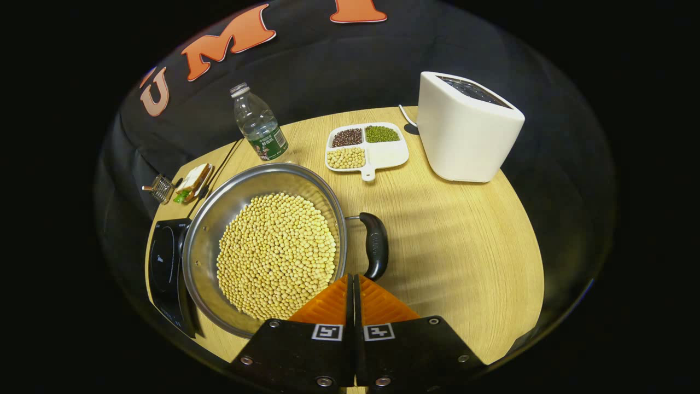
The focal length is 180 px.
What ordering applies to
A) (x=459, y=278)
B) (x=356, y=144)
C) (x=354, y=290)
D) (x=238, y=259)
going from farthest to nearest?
(x=356, y=144) → (x=238, y=259) → (x=459, y=278) → (x=354, y=290)

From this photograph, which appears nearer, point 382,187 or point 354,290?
point 354,290

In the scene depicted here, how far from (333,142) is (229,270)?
0.344 metres

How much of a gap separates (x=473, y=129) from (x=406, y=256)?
20.2 cm

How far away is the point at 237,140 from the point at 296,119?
25.6 cm

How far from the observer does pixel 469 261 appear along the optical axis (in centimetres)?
17.4

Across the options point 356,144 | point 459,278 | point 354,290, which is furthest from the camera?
point 356,144

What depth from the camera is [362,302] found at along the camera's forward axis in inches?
3.68

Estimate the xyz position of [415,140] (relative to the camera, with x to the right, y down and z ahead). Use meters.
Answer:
(0.137, -0.148, 0.336)

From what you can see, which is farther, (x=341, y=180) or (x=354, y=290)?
(x=341, y=180)

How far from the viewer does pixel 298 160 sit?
35.8 centimetres

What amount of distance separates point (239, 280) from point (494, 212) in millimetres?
418

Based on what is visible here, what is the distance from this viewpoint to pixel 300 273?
20.8 cm

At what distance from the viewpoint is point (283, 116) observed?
495 millimetres

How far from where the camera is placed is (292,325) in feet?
0.198

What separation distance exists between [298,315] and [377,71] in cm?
56.6

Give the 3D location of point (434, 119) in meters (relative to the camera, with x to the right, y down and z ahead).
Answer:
(0.130, -0.144, 0.223)

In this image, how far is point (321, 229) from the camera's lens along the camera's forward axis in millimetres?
242

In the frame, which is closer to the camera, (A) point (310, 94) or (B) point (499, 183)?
(B) point (499, 183)

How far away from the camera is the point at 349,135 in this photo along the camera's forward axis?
358 mm

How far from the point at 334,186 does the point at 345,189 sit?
22 mm

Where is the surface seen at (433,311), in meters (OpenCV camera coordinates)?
(0.096, 0.144, 0.148)

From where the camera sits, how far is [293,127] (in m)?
0.474
